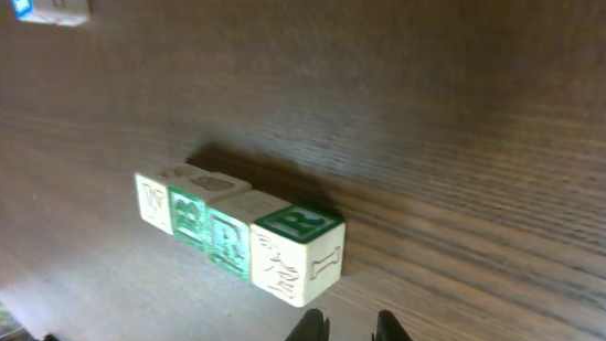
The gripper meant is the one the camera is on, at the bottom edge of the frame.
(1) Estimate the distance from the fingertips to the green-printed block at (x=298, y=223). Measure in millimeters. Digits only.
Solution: 66
